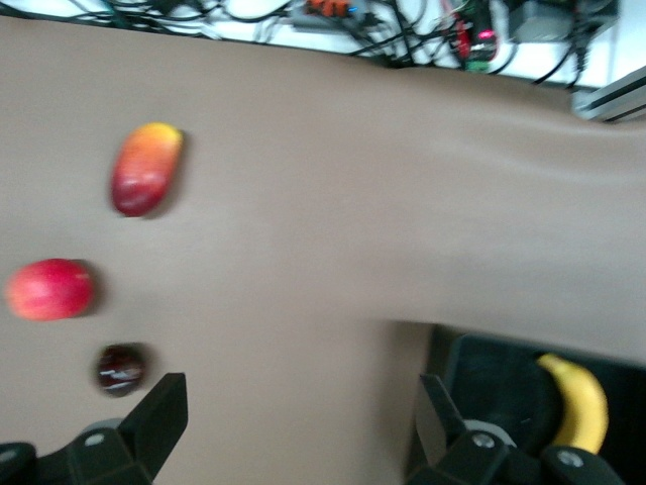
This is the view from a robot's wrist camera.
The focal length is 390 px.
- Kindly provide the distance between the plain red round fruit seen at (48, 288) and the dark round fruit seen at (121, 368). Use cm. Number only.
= 12
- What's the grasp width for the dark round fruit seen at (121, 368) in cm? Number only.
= 5
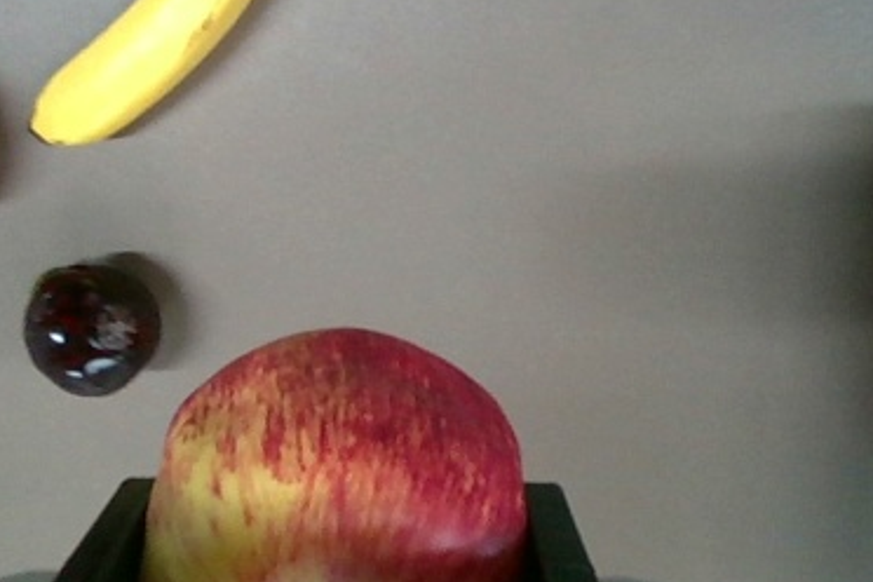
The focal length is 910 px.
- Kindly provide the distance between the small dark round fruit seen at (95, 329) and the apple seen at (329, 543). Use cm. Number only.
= 30
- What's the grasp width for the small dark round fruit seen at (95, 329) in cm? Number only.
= 6
